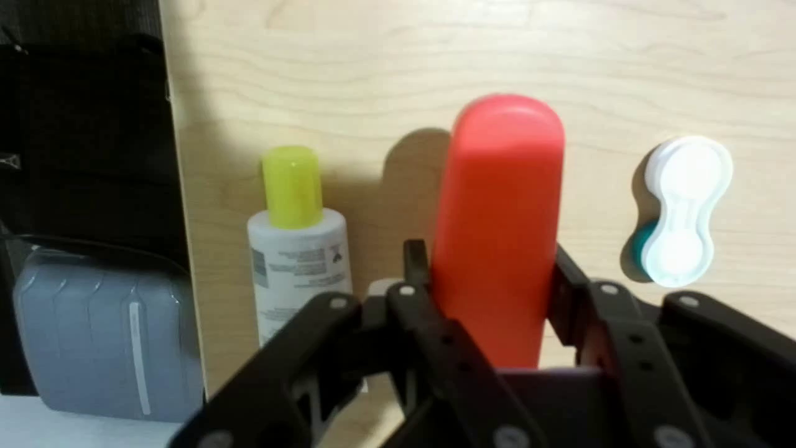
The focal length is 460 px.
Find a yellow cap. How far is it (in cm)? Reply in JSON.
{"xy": [291, 172], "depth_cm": 17.7}
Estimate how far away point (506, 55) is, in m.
0.186
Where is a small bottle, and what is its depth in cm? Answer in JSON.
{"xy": [296, 231], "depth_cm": 18.4}
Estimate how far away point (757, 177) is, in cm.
20.5
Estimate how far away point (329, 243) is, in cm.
18.8
